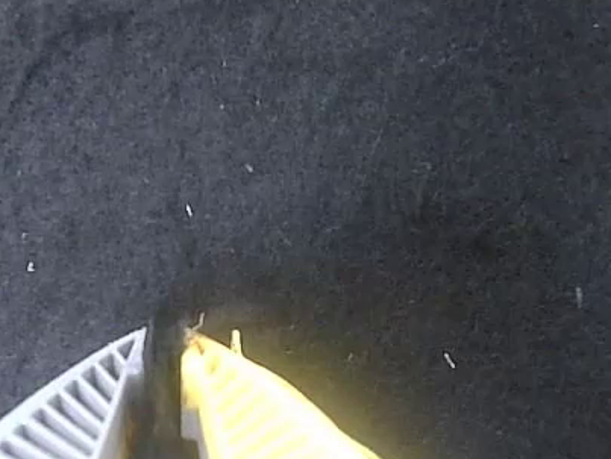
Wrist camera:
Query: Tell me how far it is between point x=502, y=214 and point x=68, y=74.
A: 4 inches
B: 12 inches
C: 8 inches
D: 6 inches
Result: A
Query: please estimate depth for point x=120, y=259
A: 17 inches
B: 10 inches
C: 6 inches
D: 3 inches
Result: C
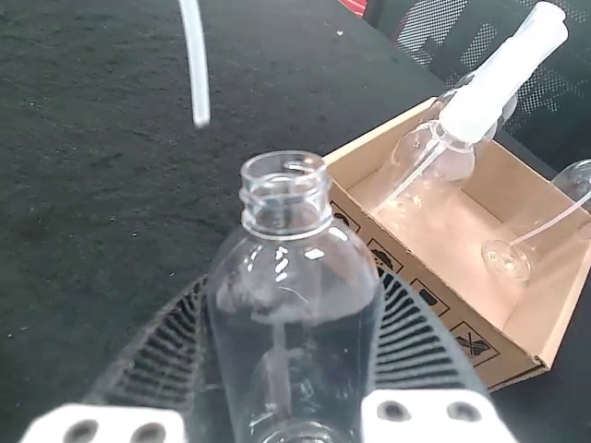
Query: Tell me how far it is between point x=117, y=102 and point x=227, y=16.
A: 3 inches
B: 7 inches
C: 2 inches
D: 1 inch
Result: B
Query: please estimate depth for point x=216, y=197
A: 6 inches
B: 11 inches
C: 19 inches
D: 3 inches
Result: B
